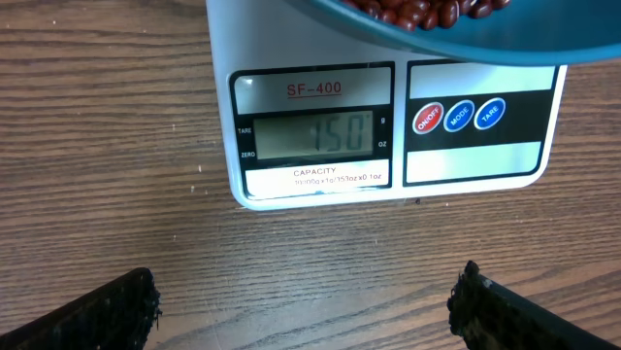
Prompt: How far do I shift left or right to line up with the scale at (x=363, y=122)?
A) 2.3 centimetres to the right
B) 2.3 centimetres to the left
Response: A)

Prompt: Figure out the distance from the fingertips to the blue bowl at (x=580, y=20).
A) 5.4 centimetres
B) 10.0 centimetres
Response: B)

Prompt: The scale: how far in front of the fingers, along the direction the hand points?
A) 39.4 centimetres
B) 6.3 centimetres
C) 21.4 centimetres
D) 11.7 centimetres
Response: B)

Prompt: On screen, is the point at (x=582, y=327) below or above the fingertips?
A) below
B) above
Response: A)

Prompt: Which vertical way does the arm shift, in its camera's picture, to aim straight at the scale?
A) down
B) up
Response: B)

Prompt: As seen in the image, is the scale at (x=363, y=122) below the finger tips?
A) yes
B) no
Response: B)

